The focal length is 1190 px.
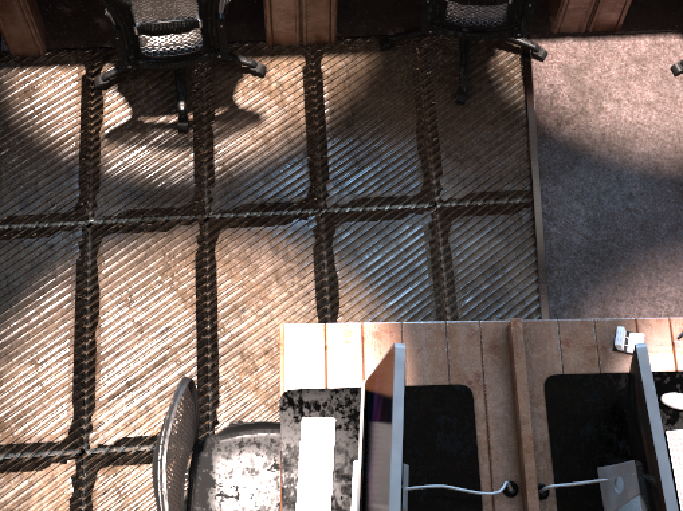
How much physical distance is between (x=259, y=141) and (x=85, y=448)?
62.2 inches

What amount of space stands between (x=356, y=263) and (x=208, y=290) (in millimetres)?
654

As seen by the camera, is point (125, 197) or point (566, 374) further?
point (125, 197)

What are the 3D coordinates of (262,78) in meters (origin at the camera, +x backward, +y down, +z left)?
(-5.58, -0.83, 0.37)

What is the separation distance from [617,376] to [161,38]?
91.8 inches

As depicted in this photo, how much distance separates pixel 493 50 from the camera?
18.6 feet

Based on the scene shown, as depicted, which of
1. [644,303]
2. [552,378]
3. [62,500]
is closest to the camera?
[552,378]

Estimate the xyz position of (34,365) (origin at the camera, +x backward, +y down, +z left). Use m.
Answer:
(-5.02, 0.46, 1.29)

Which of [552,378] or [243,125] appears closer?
[552,378]

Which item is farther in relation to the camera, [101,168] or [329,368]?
[101,168]

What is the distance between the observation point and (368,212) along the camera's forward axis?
17.5 ft

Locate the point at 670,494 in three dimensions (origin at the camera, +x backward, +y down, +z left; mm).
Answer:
(-3548, 711, -979)

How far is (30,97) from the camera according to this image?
552cm

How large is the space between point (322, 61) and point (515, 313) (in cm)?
152

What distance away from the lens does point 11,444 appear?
4887mm

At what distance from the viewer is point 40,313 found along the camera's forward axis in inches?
201

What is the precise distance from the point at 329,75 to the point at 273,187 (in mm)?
637

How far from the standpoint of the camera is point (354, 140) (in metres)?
5.47

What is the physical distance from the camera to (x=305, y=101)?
218 inches

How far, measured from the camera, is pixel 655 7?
18.9 ft

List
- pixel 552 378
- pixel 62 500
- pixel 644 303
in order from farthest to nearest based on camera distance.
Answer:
pixel 644 303 > pixel 62 500 > pixel 552 378

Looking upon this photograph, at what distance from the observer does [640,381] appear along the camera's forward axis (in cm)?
370

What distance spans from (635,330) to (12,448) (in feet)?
8.29
